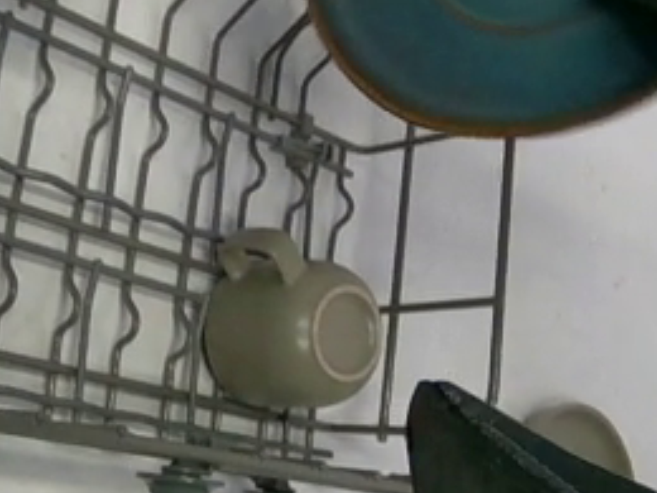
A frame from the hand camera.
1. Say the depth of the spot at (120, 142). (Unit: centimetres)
41.0 cm.
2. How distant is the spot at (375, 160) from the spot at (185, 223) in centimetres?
13.7 cm.
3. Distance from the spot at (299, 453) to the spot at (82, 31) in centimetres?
21.8 cm.
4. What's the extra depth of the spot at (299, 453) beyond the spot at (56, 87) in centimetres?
8.2 cm.
